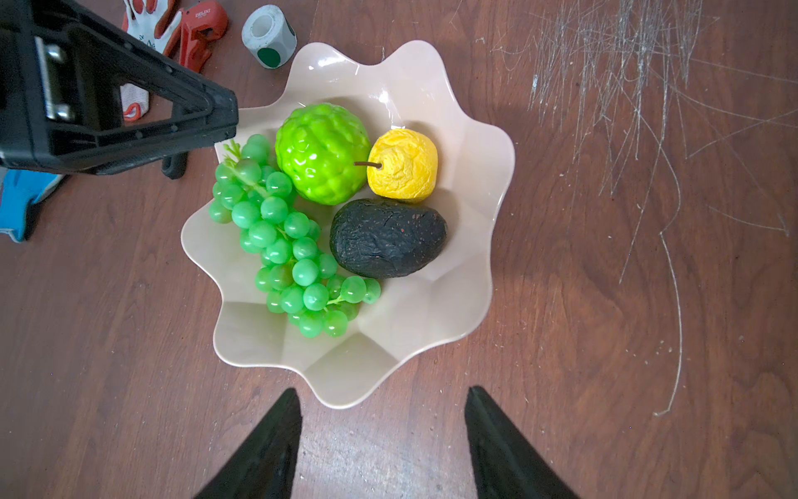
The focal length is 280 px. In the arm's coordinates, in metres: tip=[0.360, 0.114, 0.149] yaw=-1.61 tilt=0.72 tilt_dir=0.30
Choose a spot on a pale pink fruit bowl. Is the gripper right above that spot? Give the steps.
Pale pink fruit bowl: pixel (389, 346)
Going straight down, the gripper lands at: (419, 358)
Gap right in the picture ≈ -0.021 m
Gap up in the picture ≈ 0.005 m
Picture right, in the arm's axes = (cos(yaw), sin(yaw)) = (cos(-1.61), sin(-1.61)) = (-0.039, -0.999)
Picture up, in the arm's axes = (-sin(yaw), cos(yaw)) = (0.999, -0.039)
Move = gap right * picture right + gap up * picture up = -0.021 * (-0.039, -0.999) + 0.005 * (0.999, -0.039) = (0.006, 0.021) m
New position = tip + move = (0.360, 0.114) + (0.006, 0.021) = (0.366, 0.135) m
Distance to move = sqrt(0.006^2 + 0.021^2) = 0.022 m
Lined up (within 0.02 m)? 0.022 >= 0.02, so no
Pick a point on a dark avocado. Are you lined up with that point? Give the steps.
Dark avocado: pixel (389, 238)
Going straight down, the gripper lands at: (419, 358)
Gap right in the picture ≈ -0.016 m
Gap up in the picture ≈ 0.071 m
Picture right, in the arm's axes = (cos(yaw), sin(yaw)) = (cos(-1.61), sin(-1.61)) = (-0.039, -0.999)
Picture up, in the arm's axes = (-sin(yaw), cos(yaw)) = (0.999, -0.039)
Move = gap right * picture right + gap up * picture up = -0.016 * (-0.039, -0.999) + 0.071 * (0.999, -0.039) = (0.072, 0.013) m
New position = tip + move = (0.360, 0.114) + (0.072, 0.013) = (0.432, 0.127) m
Distance to move = sqrt(0.072^2 + 0.013^2) = 0.073 m
Lined up (within 0.02 m)? 0.073 >= 0.02, so no
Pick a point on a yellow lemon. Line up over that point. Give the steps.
Yellow lemon: pixel (402, 171)
Going straight down, the gripper lands at: (419, 358)
Gap right in the picture ≈ -0.006 m
Gap up in the picture ≈ 0.113 m
Picture right, in the arm's axes = (cos(yaw), sin(yaw)) = (cos(-1.61), sin(-1.61)) = (-0.039, -0.999)
Picture up, in the arm's axes = (-sin(yaw), cos(yaw)) = (0.999, -0.039)
Move = gap right * picture right + gap up * picture up = -0.006 * (-0.039, -0.999) + 0.113 * (0.999, -0.039) = (0.113, 0.002) m
New position = tip + move = (0.360, 0.114) + (0.113, 0.002) = (0.473, 0.116) m
Distance to move = sqrt(0.113^2 + 0.002^2) = 0.113 m
Lined up before moving (within 0.02 m)? 0.113 >= 0.02, so no
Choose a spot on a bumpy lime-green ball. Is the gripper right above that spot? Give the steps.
Bumpy lime-green ball: pixel (323, 150)
Going straight down, the gripper lands at: (419, 358)
Gap right in the picture ≈ -0.059 m
Gap up in the picture ≈ 0.129 m
Picture right, in the arm's axes = (cos(yaw), sin(yaw)) = (cos(-1.61), sin(-1.61)) = (-0.039, -0.999)
Picture up, in the arm's axes = (-sin(yaw), cos(yaw)) = (0.999, -0.039)
Move = gap right * picture right + gap up * picture up = -0.059 * (-0.039, -0.999) + 0.129 * (0.999, -0.039) = (0.131, 0.054) m
New position = tip + move = (0.360, 0.114) + (0.131, 0.054) = (0.491, 0.168) m
Distance to move = sqrt(0.131^2 + 0.054^2) = 0.142 m
Lined up (within 0.02 m)? 0.142 >= 0.02, so no
